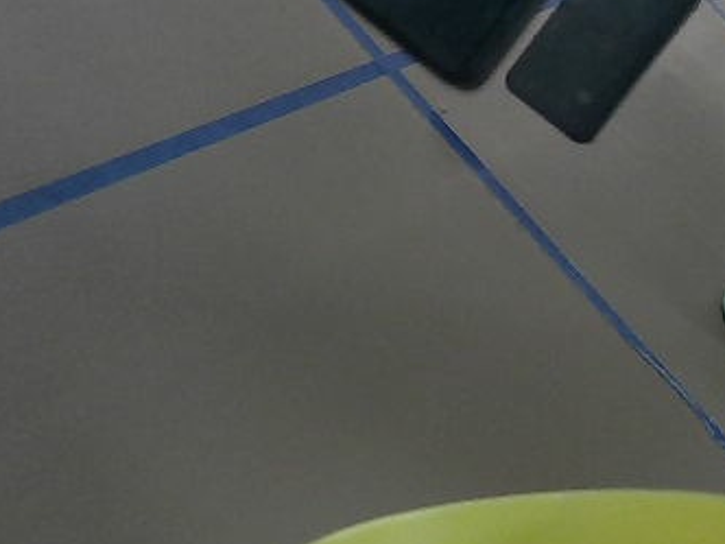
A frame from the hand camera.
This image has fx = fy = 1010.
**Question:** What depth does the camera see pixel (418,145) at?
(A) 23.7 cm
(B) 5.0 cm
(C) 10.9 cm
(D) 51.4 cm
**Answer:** (D)

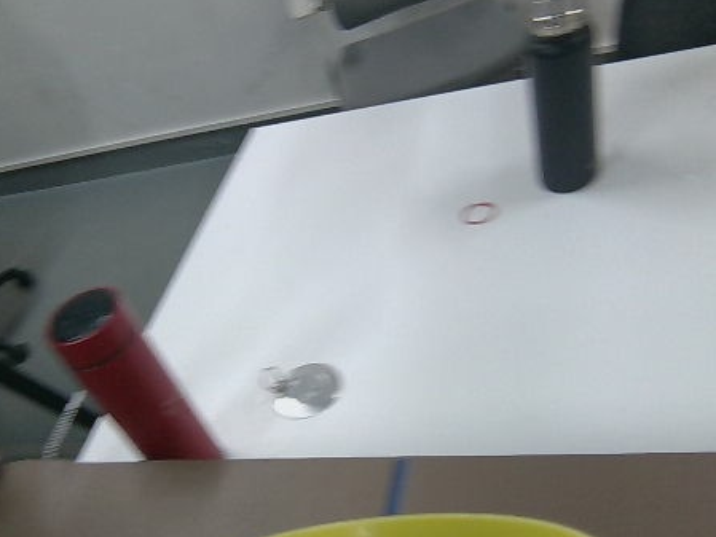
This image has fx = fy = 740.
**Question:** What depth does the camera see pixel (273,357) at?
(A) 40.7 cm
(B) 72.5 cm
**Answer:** (B)

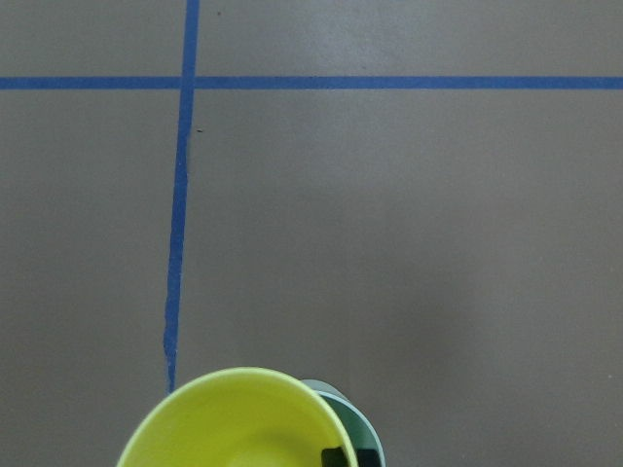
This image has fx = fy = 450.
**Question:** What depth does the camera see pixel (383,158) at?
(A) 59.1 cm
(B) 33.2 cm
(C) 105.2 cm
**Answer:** (B)

